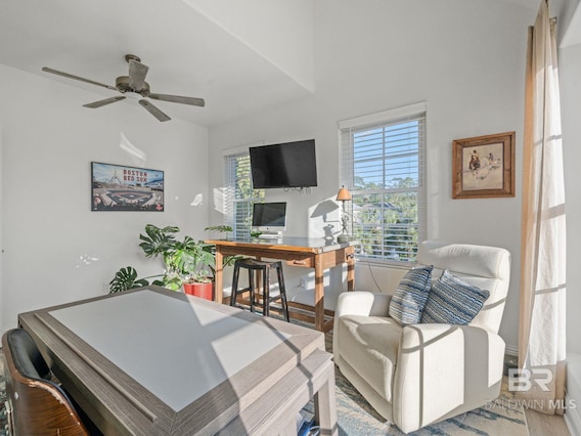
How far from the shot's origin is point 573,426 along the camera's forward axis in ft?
5.33

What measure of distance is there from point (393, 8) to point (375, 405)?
138 inches

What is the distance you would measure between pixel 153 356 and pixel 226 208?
12.2 ft

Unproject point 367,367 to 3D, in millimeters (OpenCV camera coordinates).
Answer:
(452, 881, 1749)

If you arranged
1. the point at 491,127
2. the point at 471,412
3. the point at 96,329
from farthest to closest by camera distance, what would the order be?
the point at 491,127 → the point at 471,412 → the point at 96,329

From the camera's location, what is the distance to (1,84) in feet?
9.12

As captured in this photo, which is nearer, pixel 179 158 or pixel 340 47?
pixel 340 47

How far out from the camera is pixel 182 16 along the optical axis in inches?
86.3

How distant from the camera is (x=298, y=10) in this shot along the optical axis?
3.38 metres

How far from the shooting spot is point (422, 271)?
7.09 ft

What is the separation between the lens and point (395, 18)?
3.01 meters

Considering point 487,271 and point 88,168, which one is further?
point 88,168

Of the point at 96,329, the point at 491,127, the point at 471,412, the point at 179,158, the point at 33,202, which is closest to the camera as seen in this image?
the point at 96,329

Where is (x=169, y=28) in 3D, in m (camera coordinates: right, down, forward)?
(-0.96, -1.50, 2.32)

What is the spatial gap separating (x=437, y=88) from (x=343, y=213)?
151 cm

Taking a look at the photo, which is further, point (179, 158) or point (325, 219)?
point (179, 158)

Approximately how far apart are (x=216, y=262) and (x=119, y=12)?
2.52 m

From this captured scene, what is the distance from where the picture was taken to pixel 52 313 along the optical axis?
4.56 feet

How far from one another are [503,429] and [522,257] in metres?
1.03

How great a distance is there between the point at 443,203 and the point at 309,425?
2.31m

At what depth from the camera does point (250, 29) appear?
2.67 metres

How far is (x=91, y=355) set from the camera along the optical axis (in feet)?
3.16

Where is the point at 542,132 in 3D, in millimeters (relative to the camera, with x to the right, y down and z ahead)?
(1531, -519, 1836)
